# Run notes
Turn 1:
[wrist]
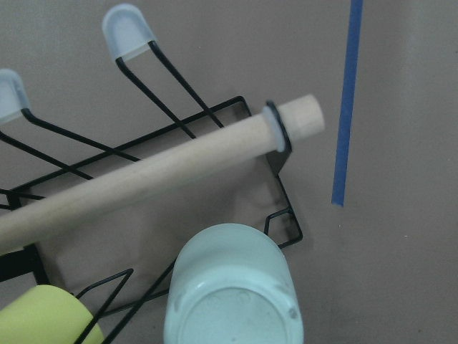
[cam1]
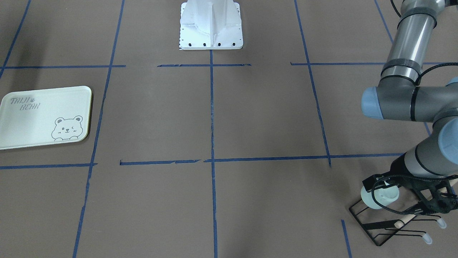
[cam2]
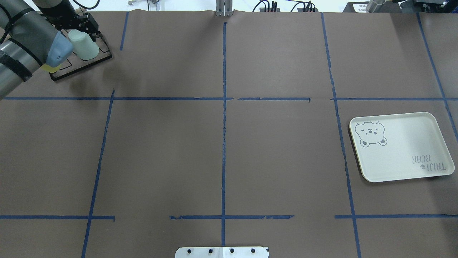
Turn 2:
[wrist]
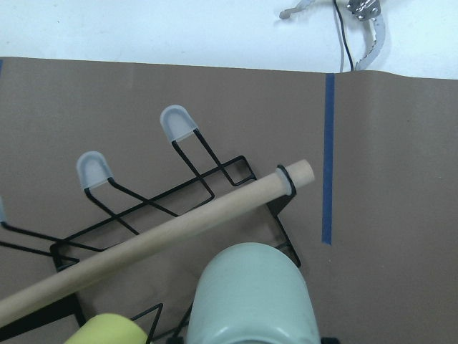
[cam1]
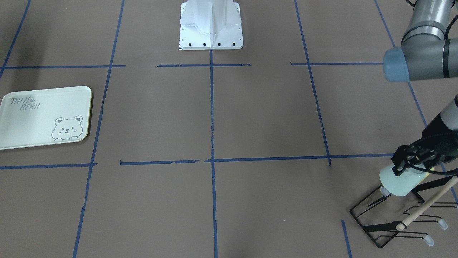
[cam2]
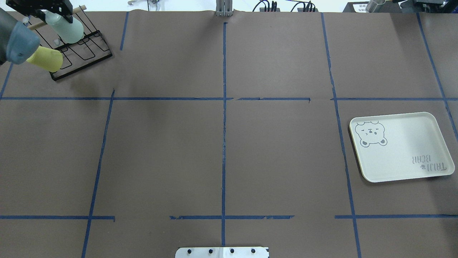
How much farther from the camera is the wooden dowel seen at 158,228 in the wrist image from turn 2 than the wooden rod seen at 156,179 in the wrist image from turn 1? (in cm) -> 6.9
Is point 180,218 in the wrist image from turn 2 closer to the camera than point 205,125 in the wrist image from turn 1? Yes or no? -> yes
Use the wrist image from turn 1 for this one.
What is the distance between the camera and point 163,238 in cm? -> 29.3
